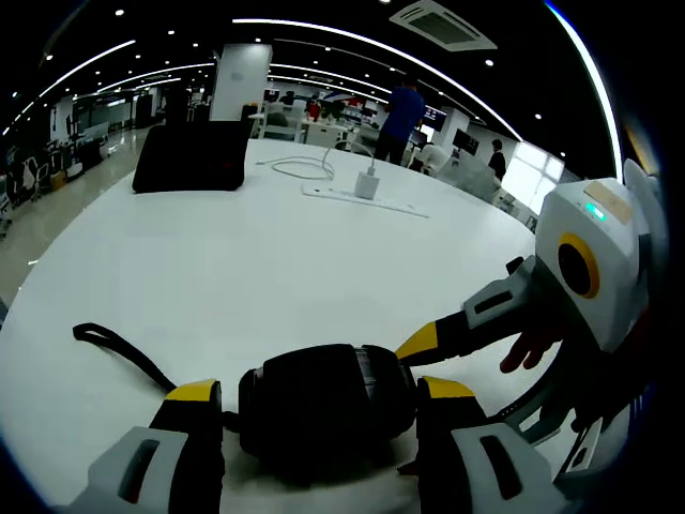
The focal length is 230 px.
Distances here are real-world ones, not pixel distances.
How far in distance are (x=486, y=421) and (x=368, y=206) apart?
1.410 feet

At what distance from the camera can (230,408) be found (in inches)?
4.77

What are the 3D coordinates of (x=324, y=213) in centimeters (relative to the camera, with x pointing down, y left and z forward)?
(-9.4, 0.7, 36.2)

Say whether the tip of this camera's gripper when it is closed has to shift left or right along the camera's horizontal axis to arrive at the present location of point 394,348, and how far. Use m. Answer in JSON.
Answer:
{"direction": "right", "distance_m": 0.055}

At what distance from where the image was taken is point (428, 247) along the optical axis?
1.191 feet

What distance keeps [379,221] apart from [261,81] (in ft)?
19.02

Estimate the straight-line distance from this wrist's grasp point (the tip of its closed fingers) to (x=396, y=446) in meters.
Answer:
0.08

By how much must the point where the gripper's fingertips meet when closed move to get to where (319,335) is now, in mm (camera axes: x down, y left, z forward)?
(-5, 11, 70)

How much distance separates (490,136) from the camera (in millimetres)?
4272

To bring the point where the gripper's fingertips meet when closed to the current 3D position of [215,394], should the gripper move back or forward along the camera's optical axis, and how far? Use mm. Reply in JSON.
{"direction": "back", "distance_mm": 36}

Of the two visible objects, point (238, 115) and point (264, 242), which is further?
point (238, 115)

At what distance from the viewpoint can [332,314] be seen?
0.21 m

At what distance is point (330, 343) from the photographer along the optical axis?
18.2 cm

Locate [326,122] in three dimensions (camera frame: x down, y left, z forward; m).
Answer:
(-2.347, 0.030, 3.045)

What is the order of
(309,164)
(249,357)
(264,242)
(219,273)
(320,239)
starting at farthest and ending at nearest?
(309,164) > (320,239) > (264,242) > (219,273) > (249,357)

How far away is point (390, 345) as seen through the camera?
0.631 feet

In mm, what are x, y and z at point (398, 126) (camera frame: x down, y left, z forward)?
(-1556, -751, 2012)

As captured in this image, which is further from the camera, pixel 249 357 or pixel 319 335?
pixel 319 335

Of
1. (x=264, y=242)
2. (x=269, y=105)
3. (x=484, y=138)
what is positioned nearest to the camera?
(x=264, y=242)

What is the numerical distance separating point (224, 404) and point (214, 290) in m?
0.11

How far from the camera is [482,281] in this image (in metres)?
0.33

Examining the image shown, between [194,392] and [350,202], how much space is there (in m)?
0.41

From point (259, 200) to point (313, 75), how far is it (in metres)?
6.44

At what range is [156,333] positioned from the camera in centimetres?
14.2

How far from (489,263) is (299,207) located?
15.78 inches

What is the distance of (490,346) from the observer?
0.21 meters

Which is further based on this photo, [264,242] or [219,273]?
[264,242]
